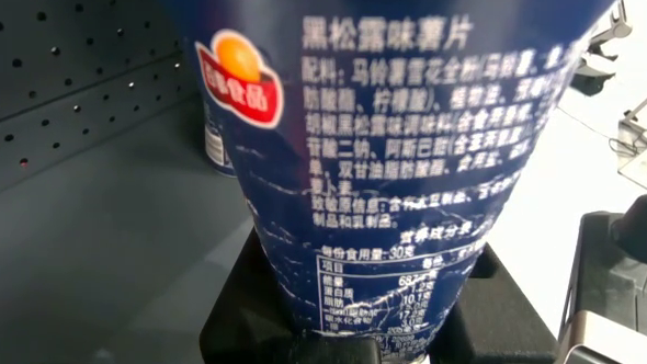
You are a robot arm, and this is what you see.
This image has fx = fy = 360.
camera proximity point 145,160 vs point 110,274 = Point 110,274
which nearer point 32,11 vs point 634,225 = Point 32,11
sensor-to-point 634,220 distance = 47.2 cm
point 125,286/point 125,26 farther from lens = Point 125,26
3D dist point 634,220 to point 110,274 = 61.0 cm
